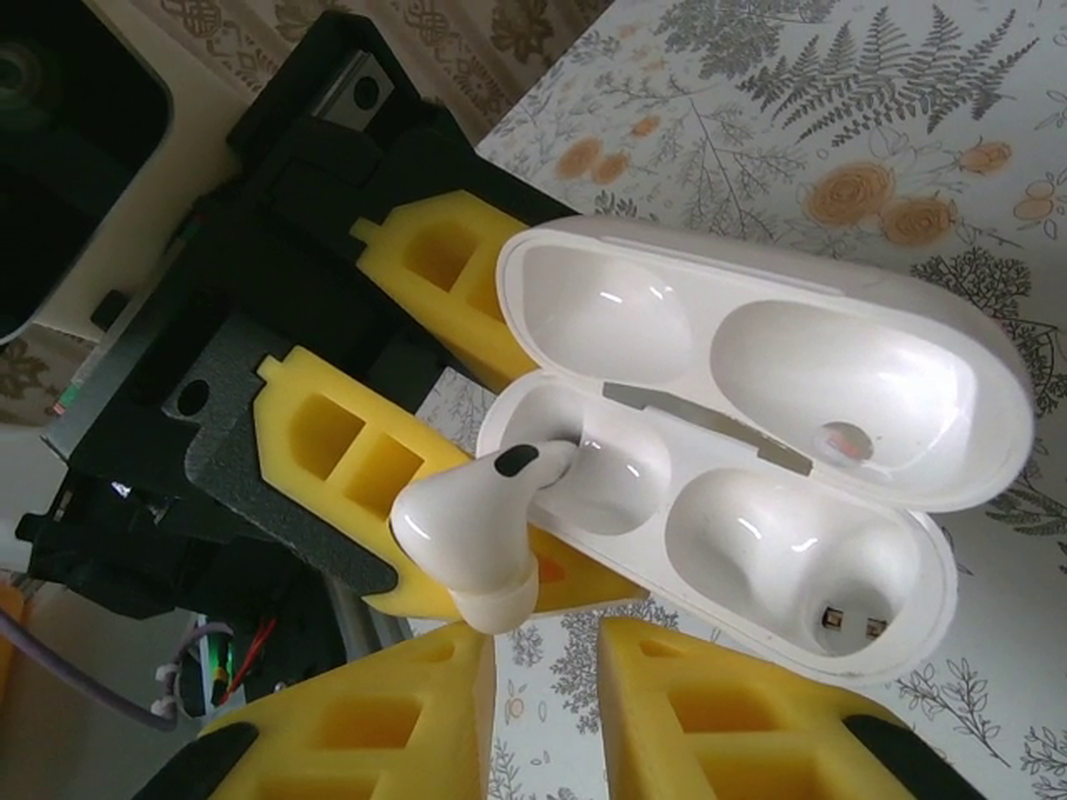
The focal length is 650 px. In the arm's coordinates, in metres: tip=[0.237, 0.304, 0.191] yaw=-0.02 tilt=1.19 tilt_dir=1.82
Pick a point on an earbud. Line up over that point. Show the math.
Earbud: pixel (457, 520)
Spot straight below the gripper: (546, 647)
Offset right in the image ≈ 0.005 m (measured in the arm's xy plane; from this camera angle, the point appears left of the landing spot)
Offset up in the image ≈ 0.007 m
Image right, in the arm's axes = (cos(yaw), sin(yaw)) = (cos(-0.02), sin(-0.02)) = (1.000, -0.020)
Image up, in the arm's axes = (-sin(yaw), cos(yaw)) = (0.020, 1.000)
Move = offset right × image right + offset up × image up = 0.005 × (1.000, -0.020) + 0.007 × (0.020, 1.000) = (0.005, 0.007) m
Target = tip + move = (0.237, 0.304) + (0.005, 0.007) = (0.242, 0.311) m
Length of the move = √(0.005² + 0.007²) = 0.009 m
Lined up already (within 0.02 m)? 0.009 < 0.02, so yes
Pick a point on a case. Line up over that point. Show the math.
Case: pixel (772, 409)
Spot straight below the gripper: (546, 647)
Offset right in the image ≈ 0.042 m
Offset up in the image ≈ 0.015 m
Image right, in the arm's axes = (cos(yaw), sin(yaw)) = (cos(-0.02), sin(-0.02)) = (1.000, -0.020)
Image up, in the arm's axes = (-sin(yaw), cos(yaw)) = (0.020, 1.000)
Move = offset right × image right + offset up × image up = 0.042 × (1.000, -0.020) + 0.015 × (0.020, 1.000) = (0.042, 0.014) m
Target = tip + move = (0.237, 0.304) + (0.042, 0.014) = (0.279, 0.318) m
Length of the move = √(0.042² + 0.014²) = 0.044 m
Lined up already (within 0.02 m)? 0.044 ≥ 0.02, so no
